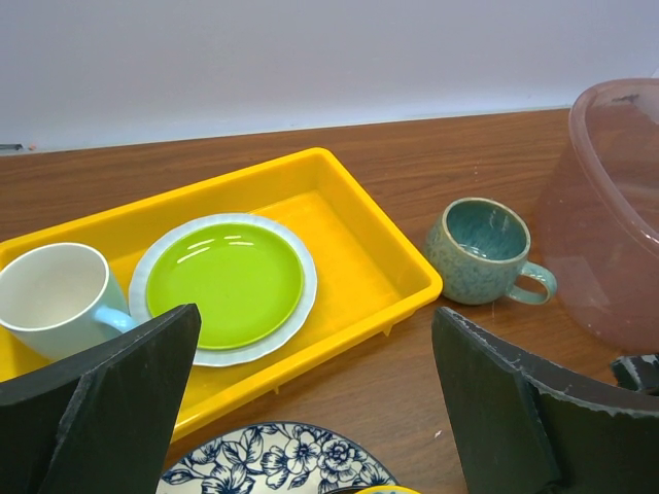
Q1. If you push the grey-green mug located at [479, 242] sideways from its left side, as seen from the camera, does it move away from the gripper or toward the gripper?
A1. Away from the gripper.

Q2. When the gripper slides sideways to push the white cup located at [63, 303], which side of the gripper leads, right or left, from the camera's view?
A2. Left.

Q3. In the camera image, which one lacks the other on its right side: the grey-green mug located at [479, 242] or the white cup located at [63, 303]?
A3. The grey-green mug.

